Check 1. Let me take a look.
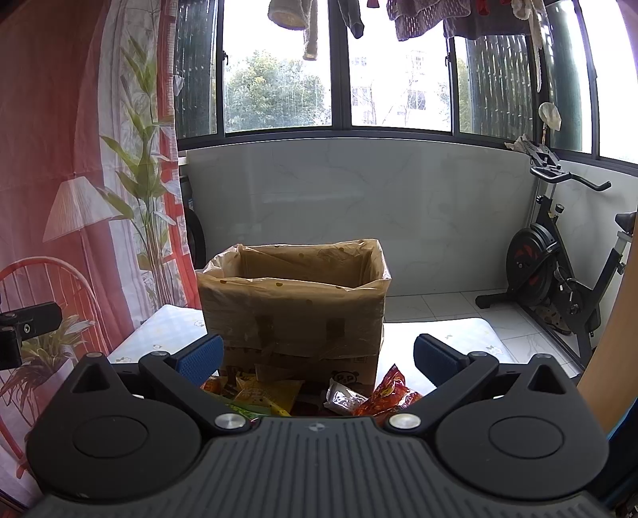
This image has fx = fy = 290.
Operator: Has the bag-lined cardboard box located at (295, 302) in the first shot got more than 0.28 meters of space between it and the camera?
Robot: Yes.
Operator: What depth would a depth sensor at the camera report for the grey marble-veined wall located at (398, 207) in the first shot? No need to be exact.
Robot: 1.7 meters.
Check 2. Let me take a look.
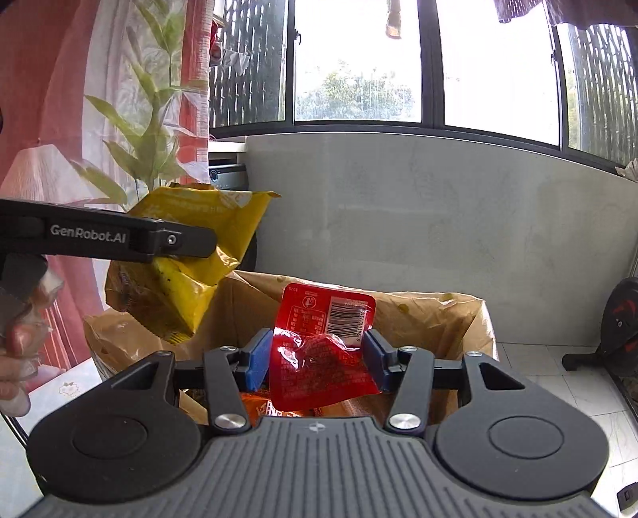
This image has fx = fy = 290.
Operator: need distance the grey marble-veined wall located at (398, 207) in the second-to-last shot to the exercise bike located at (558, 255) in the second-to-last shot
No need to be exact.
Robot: 1.0 meters.
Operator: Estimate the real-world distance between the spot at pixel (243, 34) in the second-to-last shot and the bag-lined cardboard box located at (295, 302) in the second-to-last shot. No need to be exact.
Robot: 1.8 meters.
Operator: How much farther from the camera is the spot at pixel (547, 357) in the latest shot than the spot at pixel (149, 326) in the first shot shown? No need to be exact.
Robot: 0.4 meters.
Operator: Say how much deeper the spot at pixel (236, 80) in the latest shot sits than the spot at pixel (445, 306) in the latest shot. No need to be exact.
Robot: 1.2 meters.
